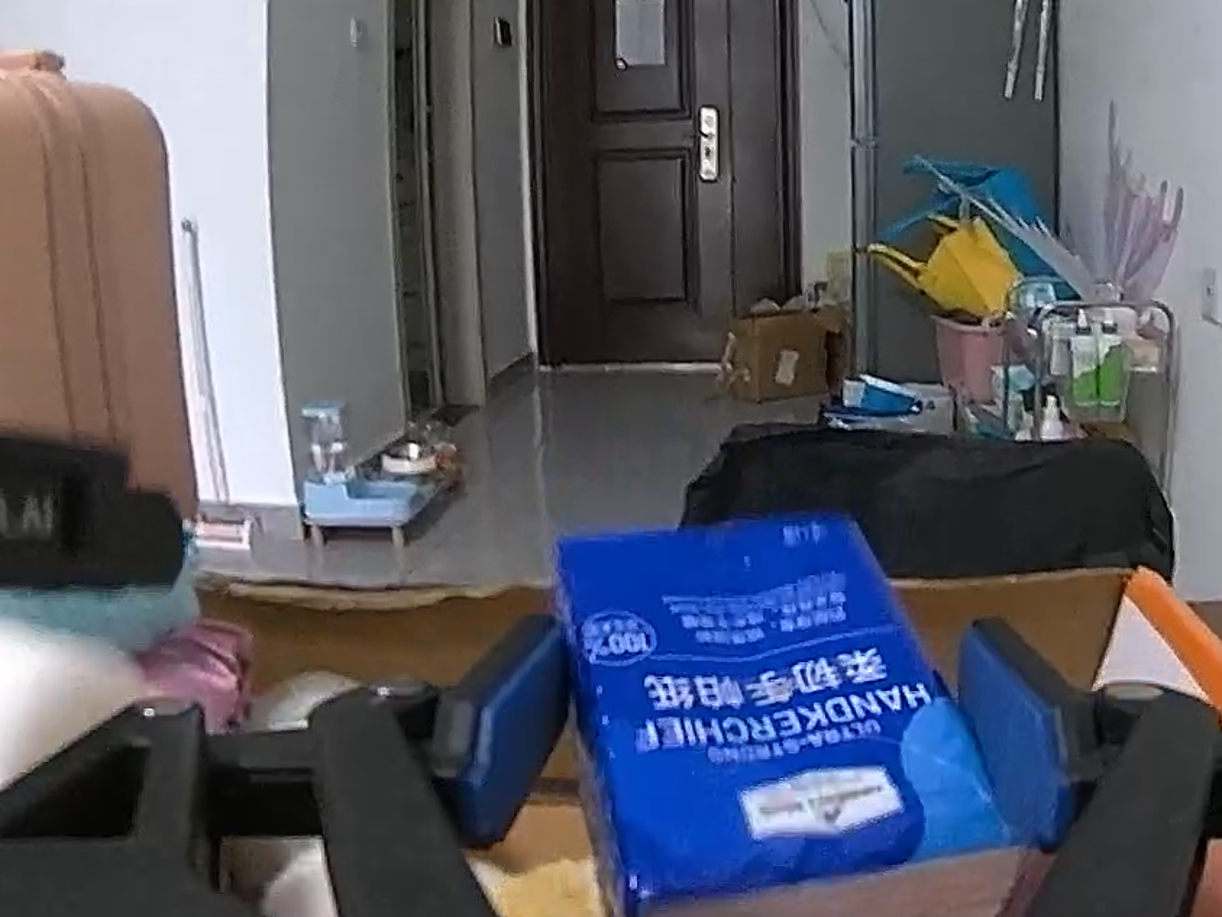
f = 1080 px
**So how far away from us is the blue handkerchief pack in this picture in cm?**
about 13 cm

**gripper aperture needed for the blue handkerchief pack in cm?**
about 5 cm

